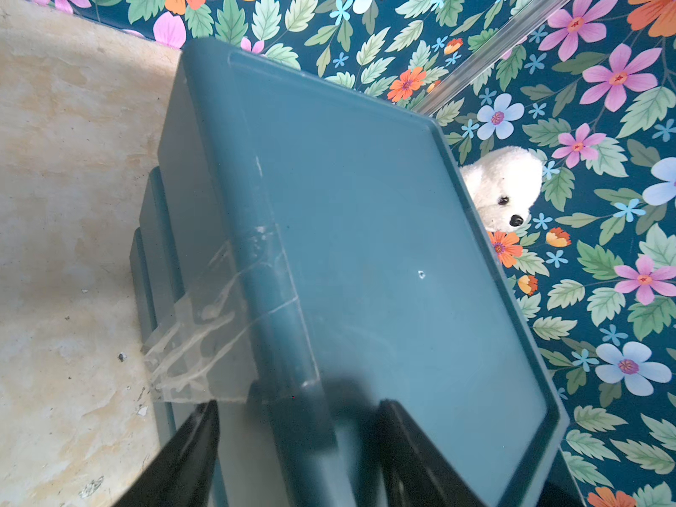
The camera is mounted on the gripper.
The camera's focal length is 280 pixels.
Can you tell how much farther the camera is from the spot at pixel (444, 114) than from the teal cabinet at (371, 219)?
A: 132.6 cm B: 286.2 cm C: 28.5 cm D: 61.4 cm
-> D
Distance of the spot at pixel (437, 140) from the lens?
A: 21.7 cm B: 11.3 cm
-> A
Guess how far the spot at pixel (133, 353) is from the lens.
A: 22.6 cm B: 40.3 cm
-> A
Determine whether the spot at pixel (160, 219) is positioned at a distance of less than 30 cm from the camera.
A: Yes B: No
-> A
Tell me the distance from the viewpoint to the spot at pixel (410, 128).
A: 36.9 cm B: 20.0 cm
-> B
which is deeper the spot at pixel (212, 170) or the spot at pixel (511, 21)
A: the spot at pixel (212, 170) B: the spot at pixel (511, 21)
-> B
